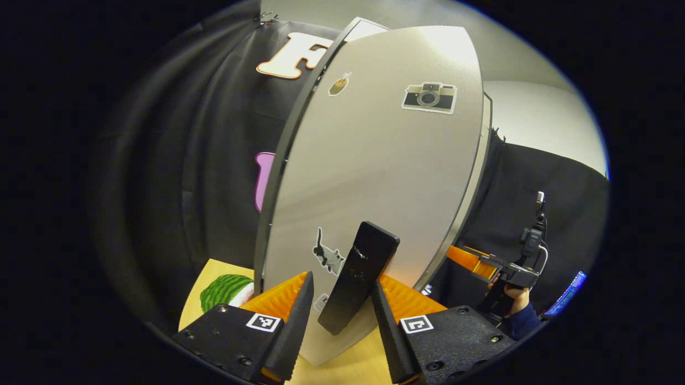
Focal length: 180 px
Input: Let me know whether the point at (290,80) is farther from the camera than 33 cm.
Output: yes
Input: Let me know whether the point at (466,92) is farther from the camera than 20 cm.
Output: no
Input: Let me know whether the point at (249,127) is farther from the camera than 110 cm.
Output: no
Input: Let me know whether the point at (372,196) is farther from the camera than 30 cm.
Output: no
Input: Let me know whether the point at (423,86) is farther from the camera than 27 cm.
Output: no
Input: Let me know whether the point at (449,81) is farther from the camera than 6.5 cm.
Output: yes
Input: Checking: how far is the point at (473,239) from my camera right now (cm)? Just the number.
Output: 66.1
